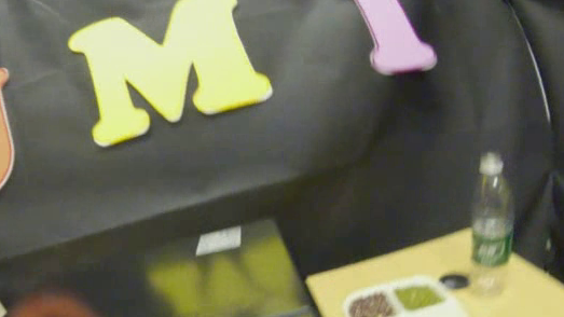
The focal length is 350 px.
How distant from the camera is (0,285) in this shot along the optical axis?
521 millimetres

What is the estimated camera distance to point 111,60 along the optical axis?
0.586 metres

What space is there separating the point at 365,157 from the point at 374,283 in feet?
0.873

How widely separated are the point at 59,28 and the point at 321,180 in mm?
635

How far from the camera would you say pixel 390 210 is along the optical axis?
2.214ft

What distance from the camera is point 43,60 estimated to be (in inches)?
21.78

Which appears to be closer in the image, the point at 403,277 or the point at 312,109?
the point at 403,277

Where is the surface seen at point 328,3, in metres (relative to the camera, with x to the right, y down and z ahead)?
(0.111, -0.374, 0.654)

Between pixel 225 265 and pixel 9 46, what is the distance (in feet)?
2.264

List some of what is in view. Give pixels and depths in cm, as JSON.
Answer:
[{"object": "black electric oven", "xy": [150, 304], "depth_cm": 26.5}]

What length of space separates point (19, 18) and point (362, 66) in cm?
72.3

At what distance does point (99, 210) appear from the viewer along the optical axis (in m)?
0.569

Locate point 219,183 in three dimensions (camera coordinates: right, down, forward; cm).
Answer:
(-11.4, 5.2, 62.2)

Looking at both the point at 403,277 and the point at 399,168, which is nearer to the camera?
the point at 403,277

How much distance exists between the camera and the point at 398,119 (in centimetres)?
67.1

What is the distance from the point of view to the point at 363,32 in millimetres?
658

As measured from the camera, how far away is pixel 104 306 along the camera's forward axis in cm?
27.1
